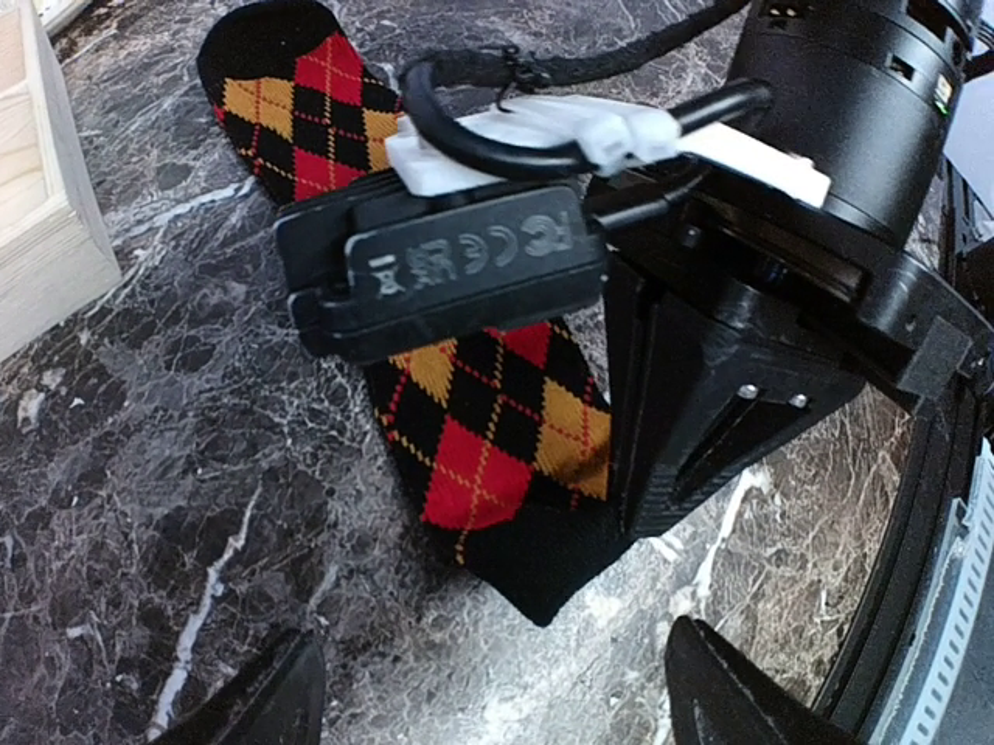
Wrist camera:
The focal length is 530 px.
What lateral and vertical jog brings the TCP onto the line toward the pale wooden box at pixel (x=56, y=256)? Answer in a sentence.
Answer:
To line the gripper up with the pale wooden box, it should move 5.7 inches to the left and 2.7 inches up.
Going 2.1 inches along the direction the fingers point: short of the argyle sock still?
Answer:
Yes
How far in front of the tool tip does the pale wooden box sit along the gripper's pointing direction, ignoring sideways offset? Answer in a sentence.
Answer:
To be level with the pale wooden box, the gripper must still advance 2.9 inches.
